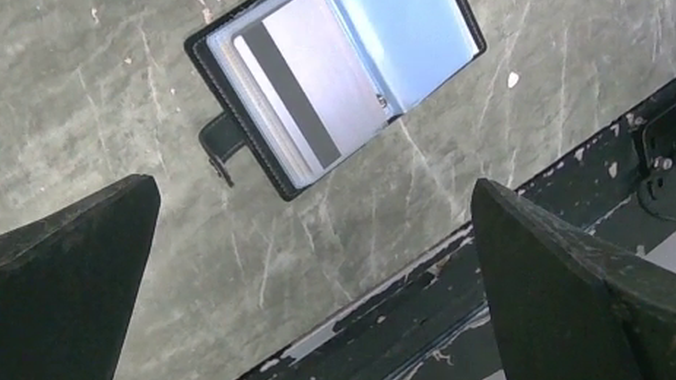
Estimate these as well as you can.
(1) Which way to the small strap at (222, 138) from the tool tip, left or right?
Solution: Hmm, left.
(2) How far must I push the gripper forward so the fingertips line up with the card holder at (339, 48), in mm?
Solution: The card holder at (339, 48): 145 mm.
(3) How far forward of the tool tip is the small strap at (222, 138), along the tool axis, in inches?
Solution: About 3.9 in, forward only.
